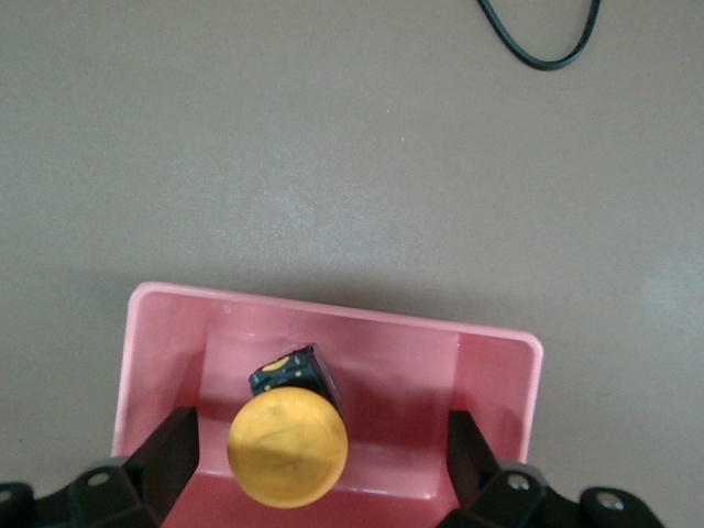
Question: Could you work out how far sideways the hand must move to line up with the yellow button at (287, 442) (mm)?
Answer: 11 left

